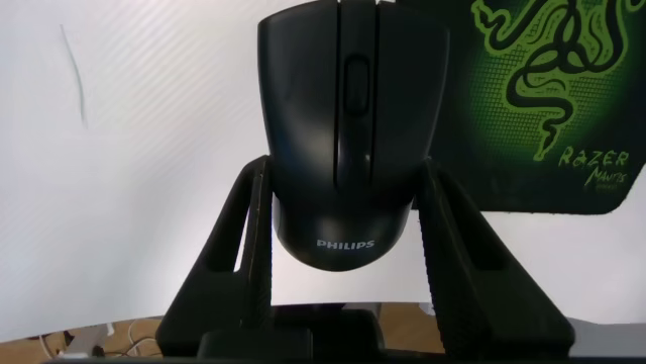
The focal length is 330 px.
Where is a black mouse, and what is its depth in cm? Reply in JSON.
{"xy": [353, 55], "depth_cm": 9.3}
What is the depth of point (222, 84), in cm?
23.1
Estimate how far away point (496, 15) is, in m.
0.23
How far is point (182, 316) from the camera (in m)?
0.07
